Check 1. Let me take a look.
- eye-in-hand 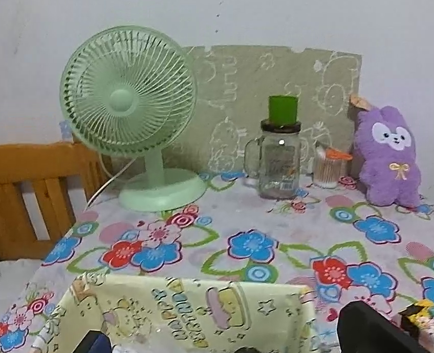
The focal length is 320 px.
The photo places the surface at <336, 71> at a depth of 0.618 m.
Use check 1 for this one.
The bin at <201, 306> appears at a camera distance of 0.234 m.
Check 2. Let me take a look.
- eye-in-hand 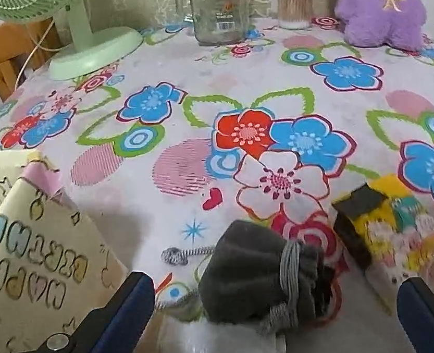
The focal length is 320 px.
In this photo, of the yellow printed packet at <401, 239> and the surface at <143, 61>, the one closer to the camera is the yellow printed packet at <401, 239>.
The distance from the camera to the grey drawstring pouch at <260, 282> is 0.132 m.
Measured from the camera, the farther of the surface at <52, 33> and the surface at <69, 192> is the surface at <52, 33>.
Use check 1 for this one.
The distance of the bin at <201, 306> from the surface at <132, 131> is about 0.315 m.
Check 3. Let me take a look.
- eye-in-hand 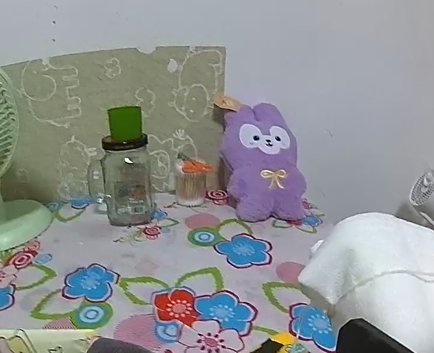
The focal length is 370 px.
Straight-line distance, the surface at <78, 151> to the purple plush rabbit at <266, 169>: 0.346 m.
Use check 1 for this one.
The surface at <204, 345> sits 0.245 m from the camera.
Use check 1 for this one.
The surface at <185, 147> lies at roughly 0.711 m from the camera.
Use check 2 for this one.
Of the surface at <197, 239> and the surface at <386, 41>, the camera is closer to the surface at <197, 239>.
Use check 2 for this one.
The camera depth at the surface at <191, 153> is 0.260 m.
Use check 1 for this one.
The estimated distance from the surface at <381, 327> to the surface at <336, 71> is 0.645 m.
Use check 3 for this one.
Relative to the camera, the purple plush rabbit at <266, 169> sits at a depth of 0.609 m.
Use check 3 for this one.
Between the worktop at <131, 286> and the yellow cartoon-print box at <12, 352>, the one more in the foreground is the yellow cartoon-print box.
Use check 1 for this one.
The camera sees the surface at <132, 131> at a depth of 0.470 m.
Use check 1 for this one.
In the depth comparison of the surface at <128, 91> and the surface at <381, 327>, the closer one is the surface at <381, 327>.
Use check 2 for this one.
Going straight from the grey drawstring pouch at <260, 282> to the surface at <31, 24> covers 0.675 m.
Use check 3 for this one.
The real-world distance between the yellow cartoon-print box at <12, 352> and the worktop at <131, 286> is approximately 0.221 m.
